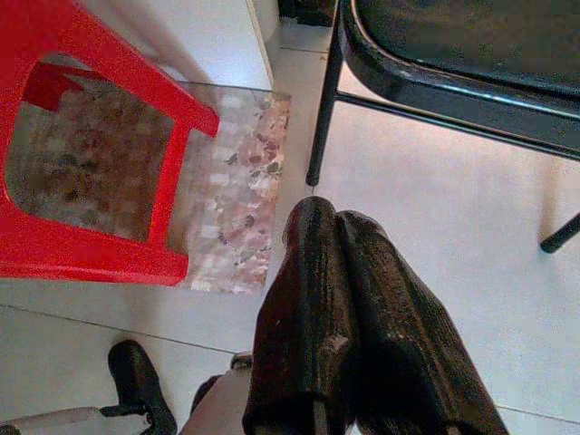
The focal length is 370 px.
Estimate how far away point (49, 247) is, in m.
0.347
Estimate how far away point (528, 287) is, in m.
0.591
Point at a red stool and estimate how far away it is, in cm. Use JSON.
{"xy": [39, 248], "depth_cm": 33.7}
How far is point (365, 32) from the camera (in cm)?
24.1
